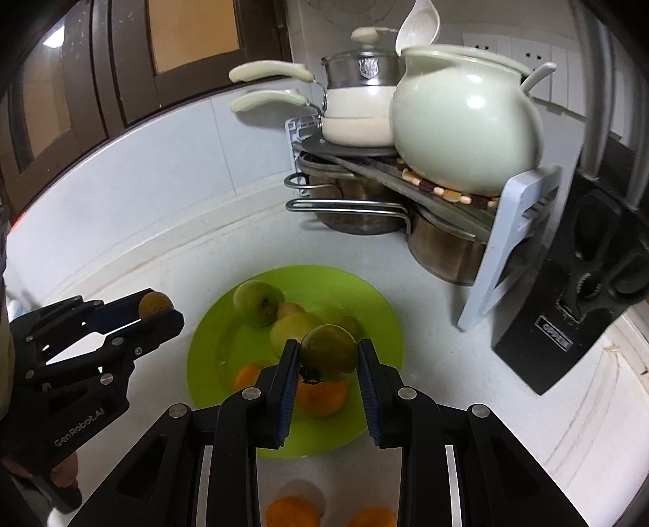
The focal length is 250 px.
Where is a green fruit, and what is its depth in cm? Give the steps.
Pixel: (255, 300)
Edge pixels: (251, 325), (260, 281)
Size in pixels = √((260 - 251)² + (325 - 281)²) = 45 px
Actual size ≈ 4.7 cm
Distance from the camera = focal length · actual size / size in pixels = 250 · 4.7 / 45 = 26.1 cm
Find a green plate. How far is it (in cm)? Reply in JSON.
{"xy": [224, 344], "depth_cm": 24.8}
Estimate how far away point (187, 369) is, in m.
0.214
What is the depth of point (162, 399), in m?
0.207
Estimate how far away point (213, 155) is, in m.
0.373
